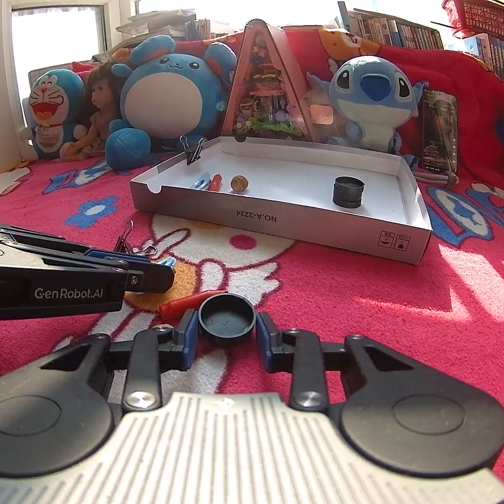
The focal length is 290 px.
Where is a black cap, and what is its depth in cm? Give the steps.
Pixel: (226, 318)
Opposite edges: (219, 293), (235, 342)
Span in the image = √((235 - 219)² + (342 - 293)²) = 52 px
Actual span ≈ 2.8 cm
Distance = focal length × actual span / span in the image = 290 × 2.8 / 52 = 15.6 cm
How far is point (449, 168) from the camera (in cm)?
39.0
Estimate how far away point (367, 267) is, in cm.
21.1
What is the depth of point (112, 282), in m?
0.12
